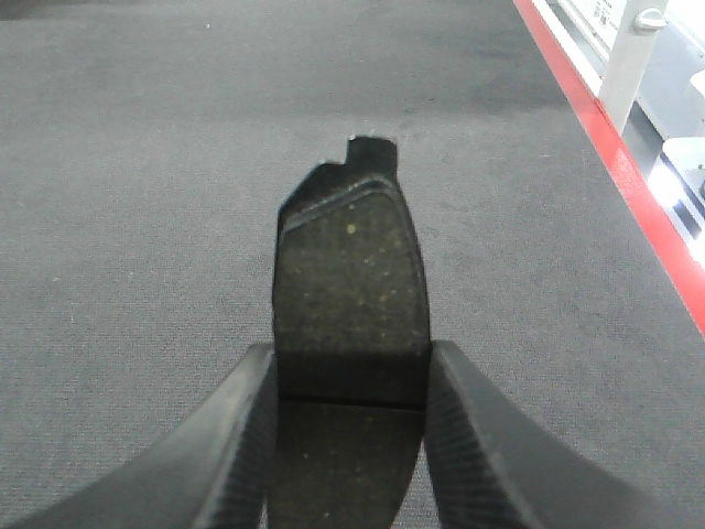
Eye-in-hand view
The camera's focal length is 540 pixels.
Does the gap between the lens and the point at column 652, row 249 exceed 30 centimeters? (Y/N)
Y
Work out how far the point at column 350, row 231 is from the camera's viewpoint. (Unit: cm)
Judging by eye, the point at column 350, row 231 is 11.7 centimeters from the camera.
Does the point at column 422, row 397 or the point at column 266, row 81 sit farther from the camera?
Measured from the camera, the farther of the point at column 422, row 397 and the point at column 266, row 81 is the point at column 266, row 81.
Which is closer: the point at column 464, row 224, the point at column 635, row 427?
Looking at the point at column 464, row 224 and the point at column 635, row 427, the camera sits closer to the point at column 635, row 427.
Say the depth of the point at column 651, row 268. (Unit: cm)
In this image, the depth of the point at column 651, row 268 is roughly 43.1 centimeters.
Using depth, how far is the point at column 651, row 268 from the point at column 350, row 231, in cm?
A string stretched from the point at column 651, row 268 to the point at column 350, row 231 would measure 39.2 centimeters.
